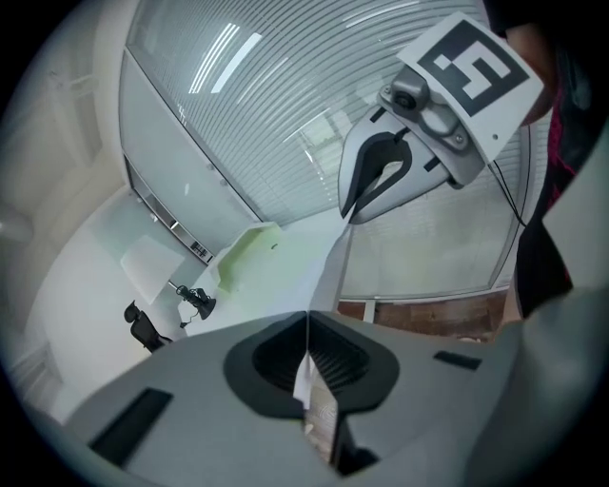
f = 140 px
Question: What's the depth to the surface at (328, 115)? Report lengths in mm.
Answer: 320mm.

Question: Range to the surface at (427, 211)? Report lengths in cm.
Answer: Roughly 39.0cm from the viewpoint.

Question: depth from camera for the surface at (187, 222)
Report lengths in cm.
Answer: Depth: 111.3cm.

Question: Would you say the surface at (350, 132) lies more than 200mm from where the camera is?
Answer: nope

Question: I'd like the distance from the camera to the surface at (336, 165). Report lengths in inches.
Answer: Approximately 16.3in.

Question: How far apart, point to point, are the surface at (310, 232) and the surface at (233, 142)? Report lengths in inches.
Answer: My estimate is 18.5in.

